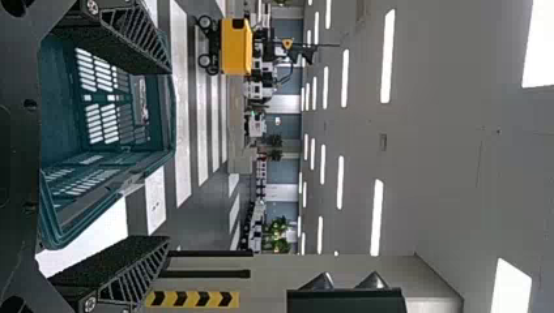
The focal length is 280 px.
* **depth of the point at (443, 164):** 2684 millimetres
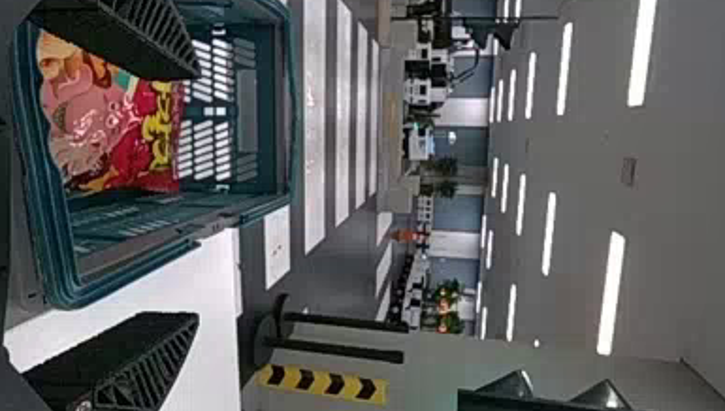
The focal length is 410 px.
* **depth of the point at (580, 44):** 5158 millimetres
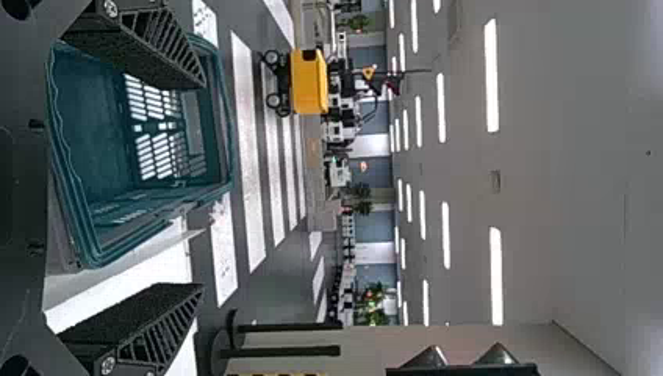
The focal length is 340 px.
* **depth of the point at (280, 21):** 5143 millimetres
